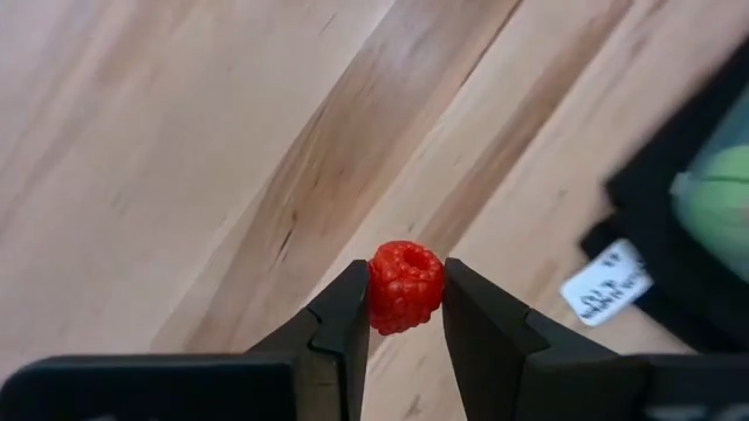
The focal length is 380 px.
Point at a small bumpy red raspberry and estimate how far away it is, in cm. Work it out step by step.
Pixel: (406, 269)
Opposite edges: (406, 241), (407, 327)
Size in pixels = sqrt((407 - 406)**2 + (327 - 241)**2) = 86 px
Actual size ~ 2.3 cm
Depth = focal length * actual size / size in pixels = 380 * 2.3 / 86 = 10.2 cm
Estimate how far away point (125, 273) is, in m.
0.155
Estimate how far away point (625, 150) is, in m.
0.196
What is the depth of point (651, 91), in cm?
19.1
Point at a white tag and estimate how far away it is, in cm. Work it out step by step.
Pixel: (610, 284)
Opposite edges: (575, 310), (641, 258)
Size in pixels = sqrt((641 - 575)**2 + (310 - 258)**2) = 84 px
Actual size ~ 4.4 cm
Depth = focal length * actual size / size in pixels = 380 * 4.4 / 84 = 19.9 cm
